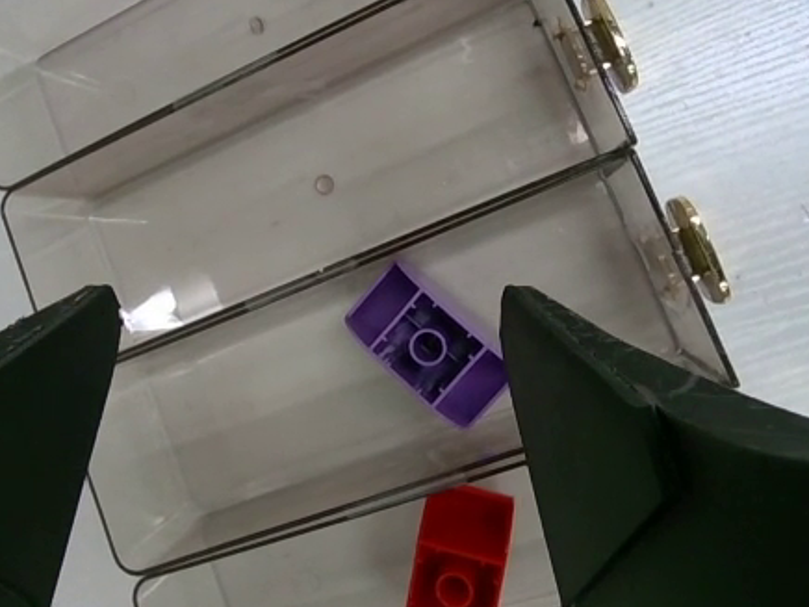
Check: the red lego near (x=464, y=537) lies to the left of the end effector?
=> No.
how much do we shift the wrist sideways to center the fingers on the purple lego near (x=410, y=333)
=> 4 centimeters to the right to line up with the purple lego near (x=410, y=333).
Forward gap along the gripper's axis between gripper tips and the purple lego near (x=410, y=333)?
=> 6 centimeters from the fingertips.
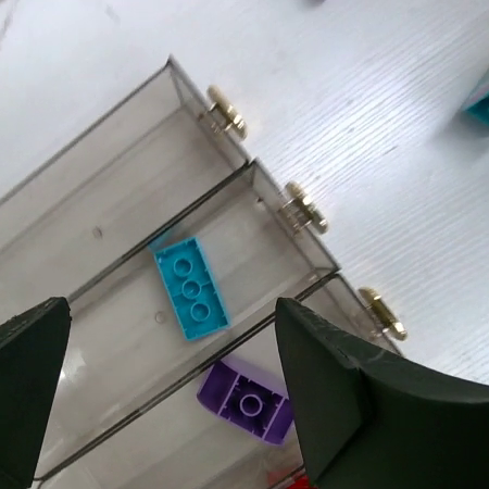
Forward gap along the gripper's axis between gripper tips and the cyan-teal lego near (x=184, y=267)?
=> 10 centimeters from the fingertips.
